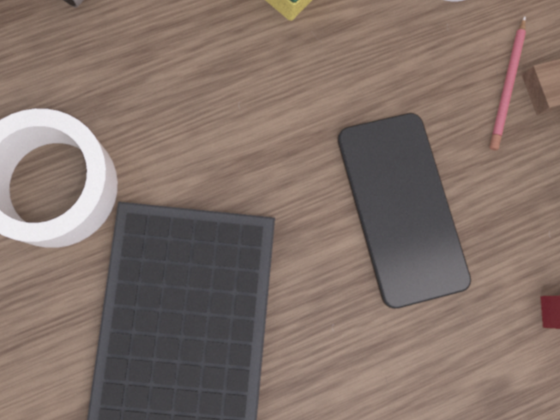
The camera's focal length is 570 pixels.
I want to know how far point <154, 351> is from the camera. Round it. Tell me briefly. Roughly 45cm.
I want to know how far point <247, 183> is from the camera. Round it. Tell me briefly. Roughly 49cm.
I want to know how far point <399, 210> is from the camera. Round it. Tell me briefly. Roughly 49cm.
I want to know how far the phone at <403, 211> is from the camera. Round it. Tell me briefly. Roughly 49cm.
